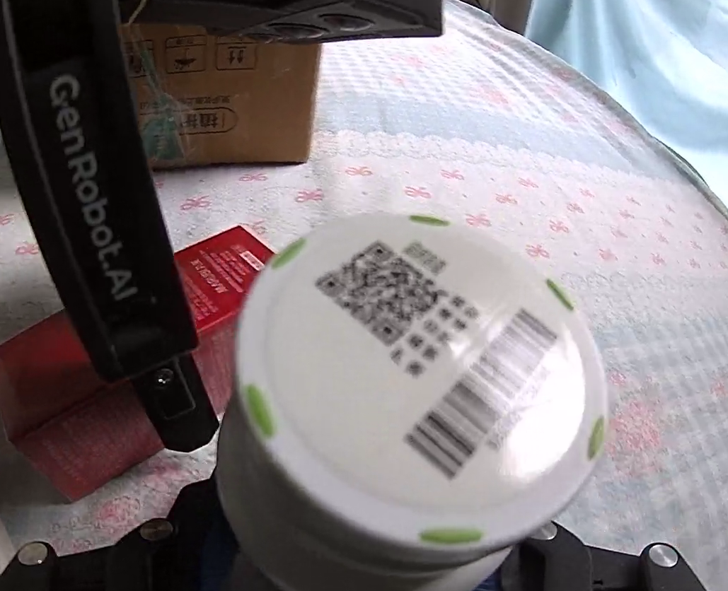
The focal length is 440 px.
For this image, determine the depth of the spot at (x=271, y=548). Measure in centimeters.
6.1 cm
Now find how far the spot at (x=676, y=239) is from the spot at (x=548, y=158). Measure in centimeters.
13.0 cm
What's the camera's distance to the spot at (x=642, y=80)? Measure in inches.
27.8 in
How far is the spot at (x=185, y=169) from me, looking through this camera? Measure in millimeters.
221 mm
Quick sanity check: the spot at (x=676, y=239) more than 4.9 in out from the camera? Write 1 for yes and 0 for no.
1
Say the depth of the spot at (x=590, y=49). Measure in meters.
0.836 m
